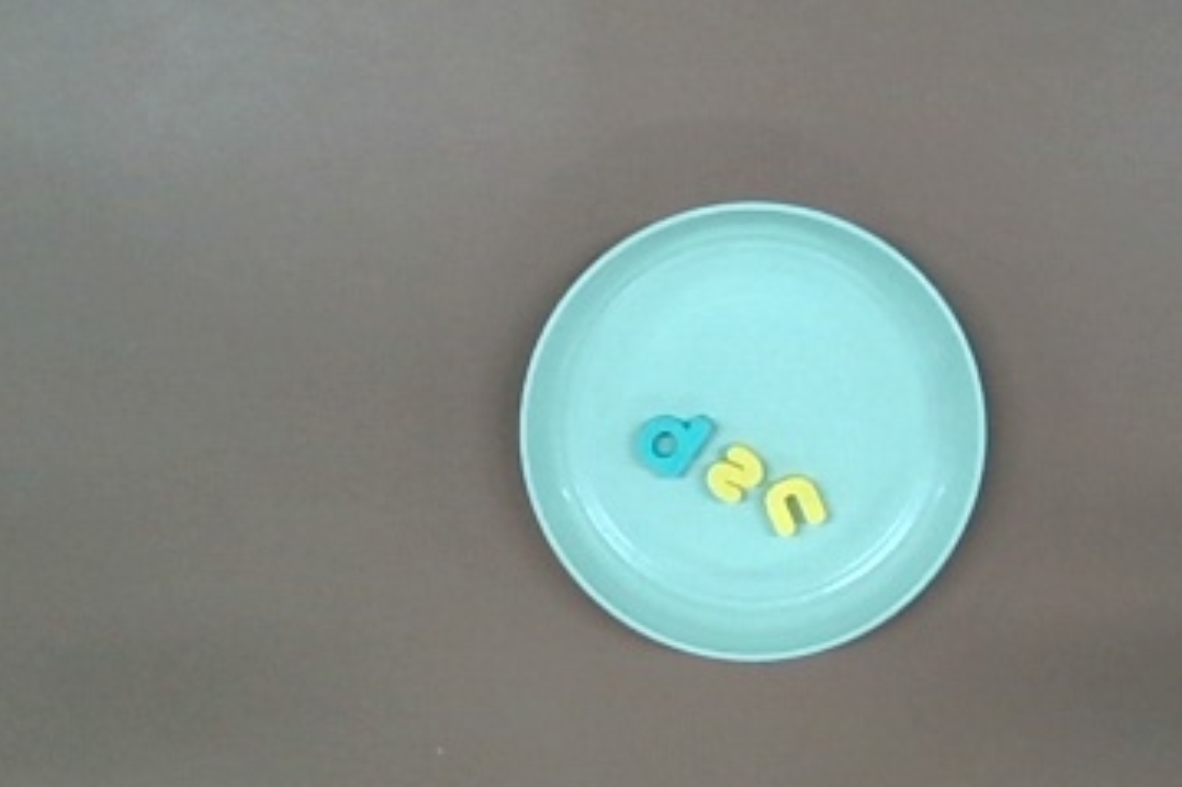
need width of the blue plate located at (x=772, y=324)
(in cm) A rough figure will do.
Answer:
Around 20 cm.
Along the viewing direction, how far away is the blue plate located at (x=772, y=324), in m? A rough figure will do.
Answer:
Around 0.56 m.
